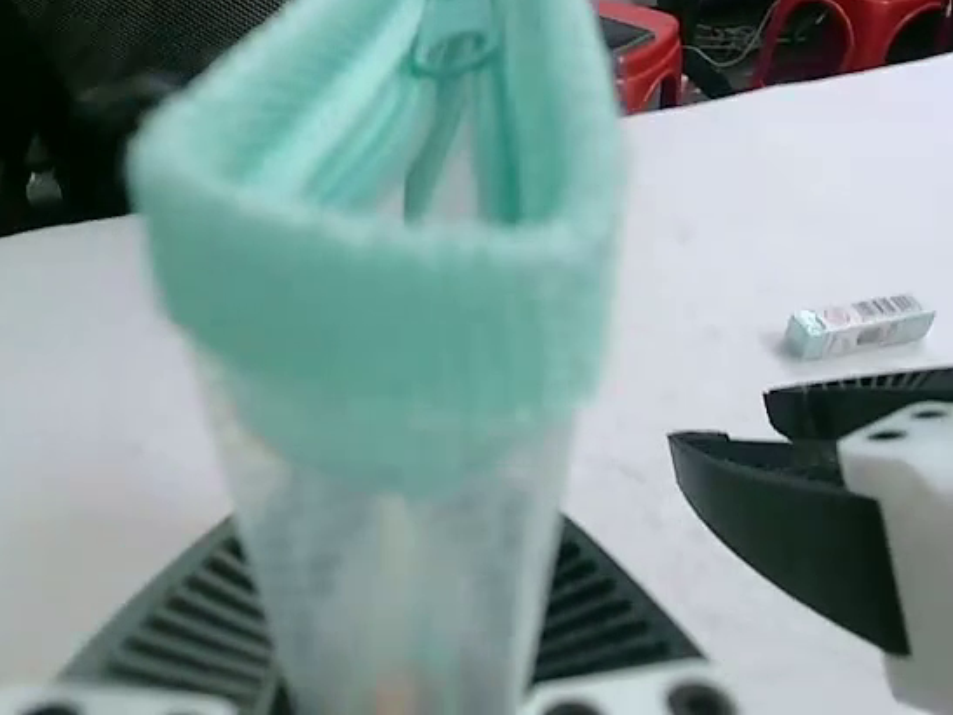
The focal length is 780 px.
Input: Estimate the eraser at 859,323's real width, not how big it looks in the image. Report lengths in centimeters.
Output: Something like 2.0 centimeters.
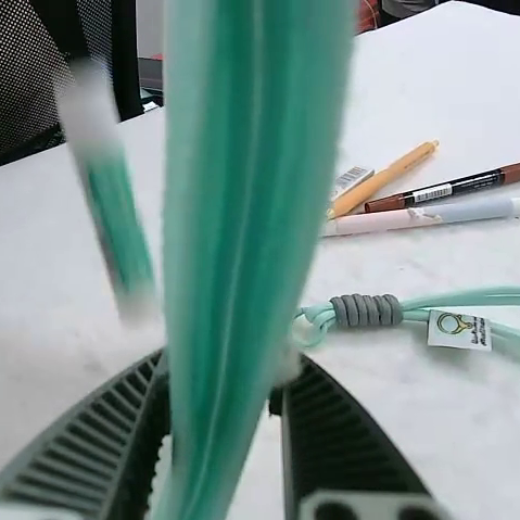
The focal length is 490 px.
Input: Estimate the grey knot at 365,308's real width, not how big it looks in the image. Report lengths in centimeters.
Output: Something like 1.8 centimeters.
